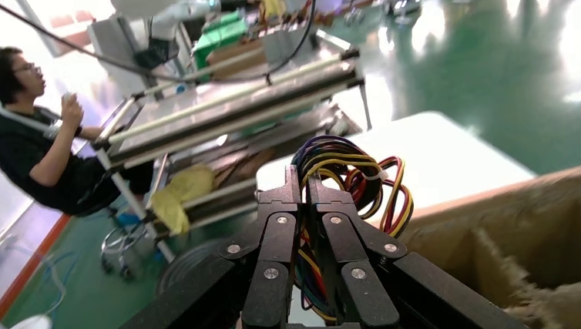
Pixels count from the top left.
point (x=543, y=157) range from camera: 1996 millimeters
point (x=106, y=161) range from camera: 1316 millimeters
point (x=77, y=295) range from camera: 2059 millimeters
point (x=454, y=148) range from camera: 878 millimeters
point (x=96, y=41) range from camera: 1956 millimeters
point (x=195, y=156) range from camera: 2078 millimeters
